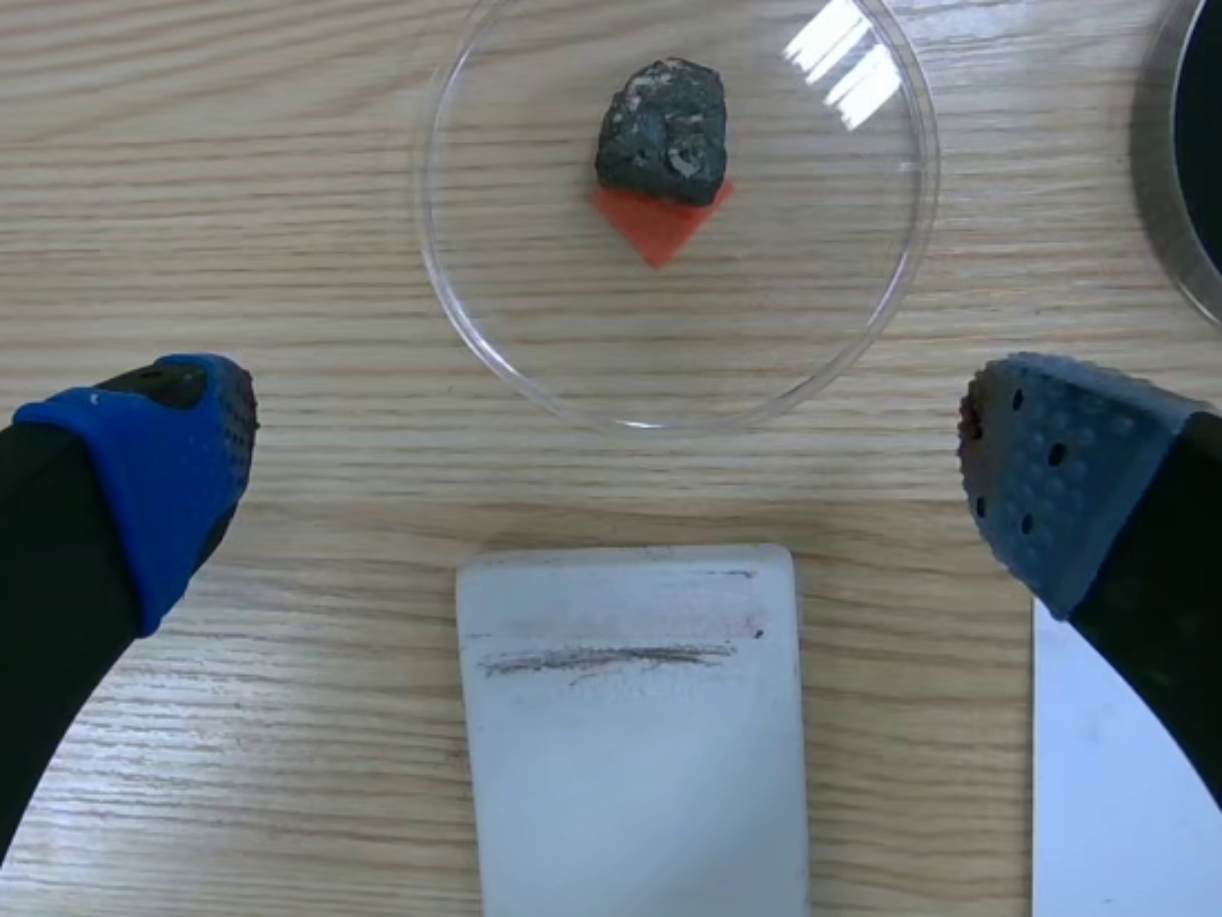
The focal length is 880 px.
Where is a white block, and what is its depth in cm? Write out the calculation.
Position in the image: (631, 737)
Endpoints: (468, 742), (802, 728)
Size in the image = √((802 - 468)² + (742 - 728)²) = 334 px
Real size ≈ 6.1 cm
Distance from the camera = focal length × real size / size in the image = 880 × 6.1 / 334 = 16.1 cm
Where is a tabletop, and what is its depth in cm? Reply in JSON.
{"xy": [152, 72], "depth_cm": 17.7}
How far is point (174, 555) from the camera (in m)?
0.10
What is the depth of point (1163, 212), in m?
0.15
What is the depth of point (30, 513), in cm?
7.5
